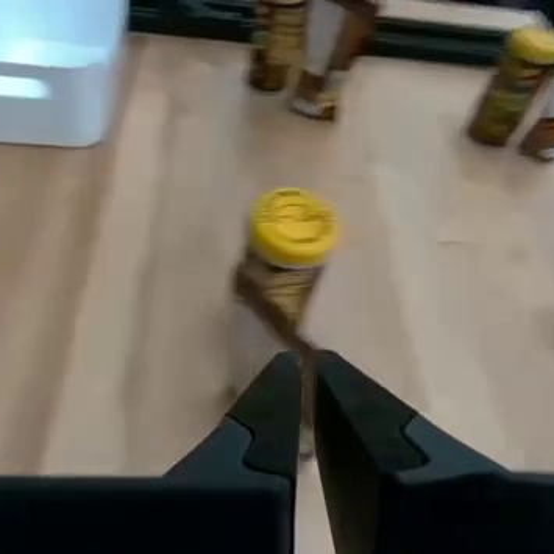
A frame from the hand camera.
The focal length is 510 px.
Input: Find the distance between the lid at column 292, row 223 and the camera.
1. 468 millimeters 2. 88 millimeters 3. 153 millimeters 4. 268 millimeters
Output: 4.
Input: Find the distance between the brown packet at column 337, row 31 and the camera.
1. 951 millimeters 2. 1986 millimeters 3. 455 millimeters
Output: 3.
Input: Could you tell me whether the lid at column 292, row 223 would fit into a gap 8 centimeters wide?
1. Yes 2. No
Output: 1.
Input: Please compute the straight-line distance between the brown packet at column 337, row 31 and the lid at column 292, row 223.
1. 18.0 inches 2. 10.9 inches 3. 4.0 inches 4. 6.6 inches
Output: 2.
